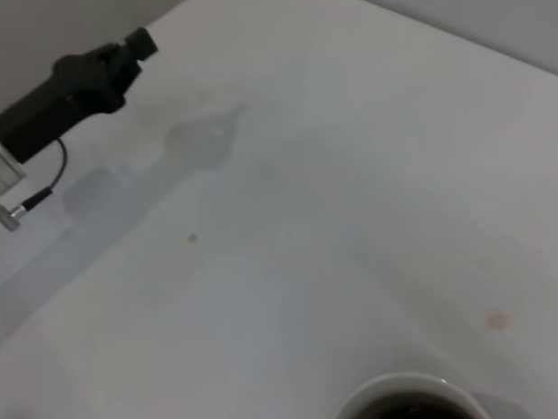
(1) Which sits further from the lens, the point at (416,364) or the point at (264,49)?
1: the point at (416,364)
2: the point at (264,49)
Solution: 2: the point at (264,49)
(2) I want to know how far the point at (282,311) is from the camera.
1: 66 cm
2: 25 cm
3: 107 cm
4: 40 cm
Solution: 4: 40 cm
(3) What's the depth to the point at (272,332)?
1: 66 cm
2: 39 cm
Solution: 2: 39 cm
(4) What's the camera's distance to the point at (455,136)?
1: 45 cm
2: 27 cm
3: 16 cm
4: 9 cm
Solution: 1: 45 cm
